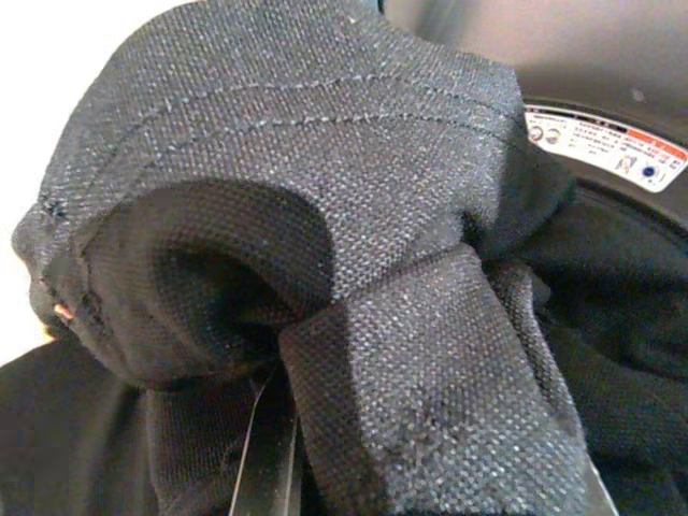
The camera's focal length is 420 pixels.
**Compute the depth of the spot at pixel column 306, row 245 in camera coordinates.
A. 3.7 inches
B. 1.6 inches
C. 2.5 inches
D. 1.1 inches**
C

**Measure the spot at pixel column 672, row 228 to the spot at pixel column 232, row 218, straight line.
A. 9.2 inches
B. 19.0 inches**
A

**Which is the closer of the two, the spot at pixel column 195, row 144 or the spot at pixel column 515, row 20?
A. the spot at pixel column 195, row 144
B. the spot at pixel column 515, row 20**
A

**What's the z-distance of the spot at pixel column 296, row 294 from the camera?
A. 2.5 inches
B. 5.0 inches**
A

